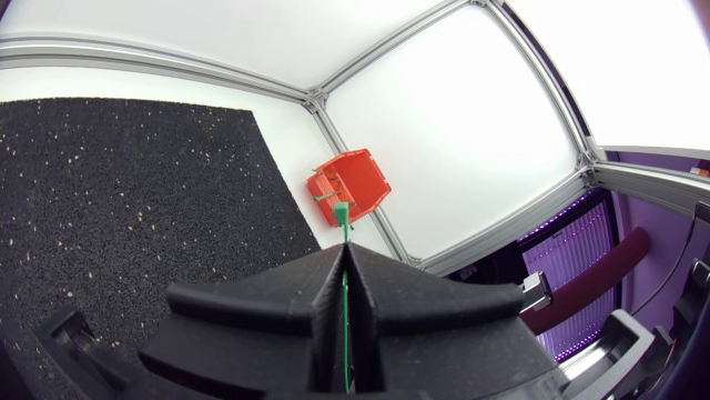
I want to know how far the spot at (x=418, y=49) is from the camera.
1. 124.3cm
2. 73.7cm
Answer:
2.
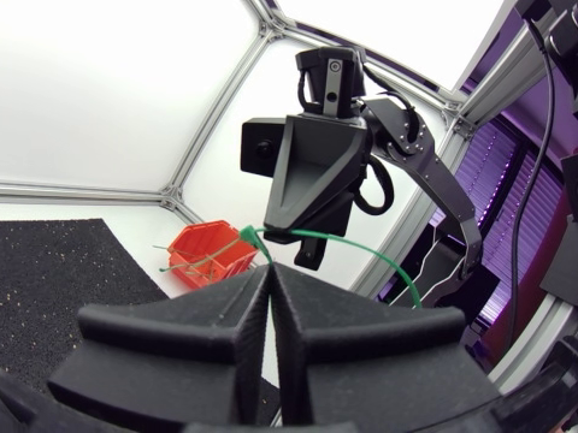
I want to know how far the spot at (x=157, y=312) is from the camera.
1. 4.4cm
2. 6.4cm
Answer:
1.
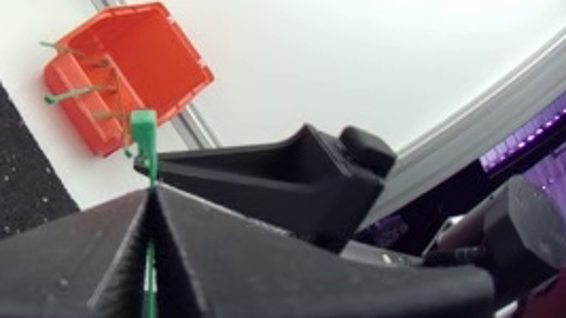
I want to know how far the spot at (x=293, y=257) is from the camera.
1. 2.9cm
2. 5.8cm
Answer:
2.
